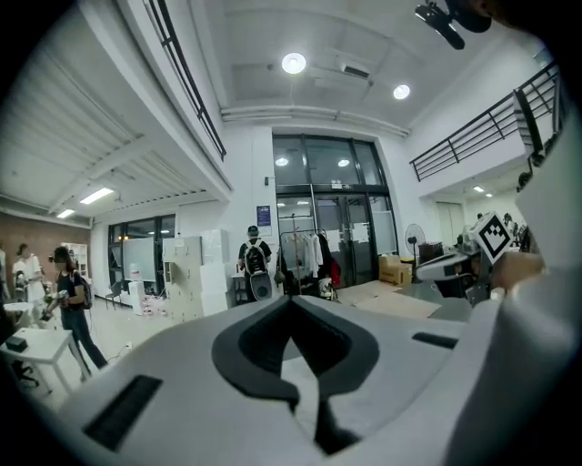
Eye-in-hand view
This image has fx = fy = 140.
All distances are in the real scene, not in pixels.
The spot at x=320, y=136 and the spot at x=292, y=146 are 105.1 cm apart.
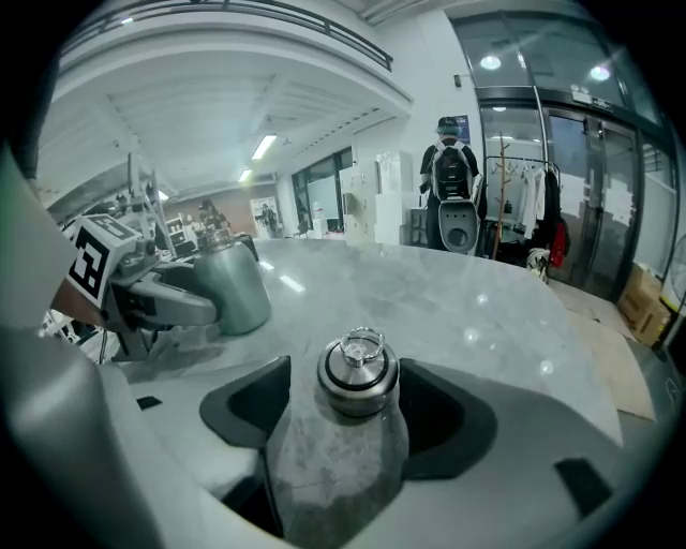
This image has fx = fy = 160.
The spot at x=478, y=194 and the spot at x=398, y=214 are 116.8 cm apart.
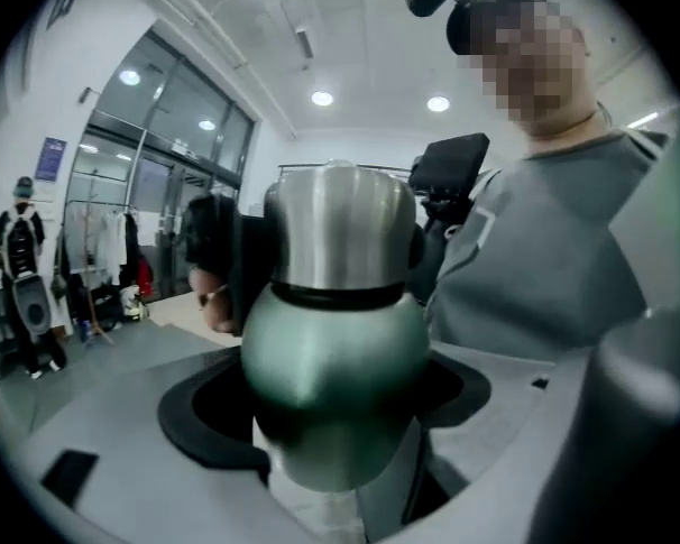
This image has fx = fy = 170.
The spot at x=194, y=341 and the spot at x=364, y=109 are 621.2 cm apart.
